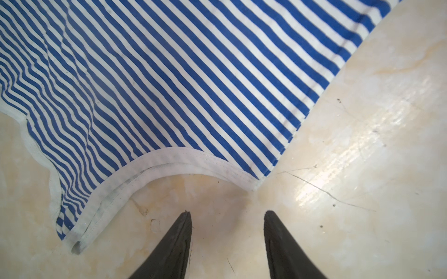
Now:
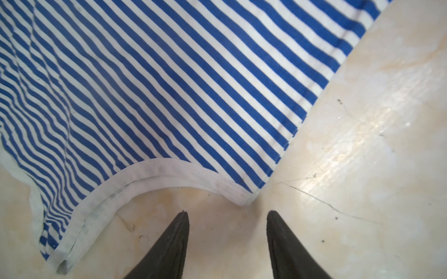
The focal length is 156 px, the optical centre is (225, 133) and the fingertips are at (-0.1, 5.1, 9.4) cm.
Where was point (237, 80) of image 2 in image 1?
[249, 79]
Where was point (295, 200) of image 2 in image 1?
[297, 188]
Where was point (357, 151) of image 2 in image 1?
[354, 145]
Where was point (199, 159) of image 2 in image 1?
[211, 148]
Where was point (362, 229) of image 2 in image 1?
[356, 215]
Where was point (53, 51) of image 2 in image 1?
[83, 48]
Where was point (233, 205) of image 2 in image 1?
[241, 191]
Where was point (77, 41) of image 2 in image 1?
[106, 40]
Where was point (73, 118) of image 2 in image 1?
[97, 107]
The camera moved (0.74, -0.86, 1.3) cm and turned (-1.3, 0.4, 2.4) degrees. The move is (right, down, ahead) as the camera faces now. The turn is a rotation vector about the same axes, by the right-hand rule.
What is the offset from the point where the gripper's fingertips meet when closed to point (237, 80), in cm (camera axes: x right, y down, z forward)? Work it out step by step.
Same point in image 1: (249, 79)
Lens distortion: small
Without the rotation = (249, 79) rotated by (1.3, -0.4, -2.4) degrees = (246, 74)
Parallax in x = 246 - 237 = 9 px, too small to triangulate
Estimated depth ≈ 10.3 cm
Right of the camera ≈ 0.8 cm
Down from the camera ≈ -3.3 cm
Offset = (right, down, depth) - fingertips = (0.8, -3.3, 10.3) - (-0.1, 5.1, 9.4) = (0.9, -8.4, 0.9) cm
Between the fingers? no
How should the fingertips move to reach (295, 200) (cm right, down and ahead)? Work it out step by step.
Same point in image 1: (297, 188)
Lens distortion: small
Without the rotation = (297, 188) rotated by (1.3, -0.4, -2.4) degrees = (297, 181)
Parallax in y = 181 - 200 = -19 px
Pixels from centre = 181 - 133 = 48 px
Depth = (focal length · move down - pixels from centre · move ahead) / parallax = (156 · (-0.86) - 48 · 1.3) / (-19) = (-134.16 - 62.4) / (-19) = -196.56 / (-19) = 10.3 cm
Right of the camera ≈ 4.6 cm
Down from the camera ≈ 4.2 cm
Offset = (right, down, depth) - fingertips = (4.6, 4.2, 10.3) - (-0.1, 5.1, 9.4) = (4.7, -0.9, 0.9) cm
Between the fingers? maybe
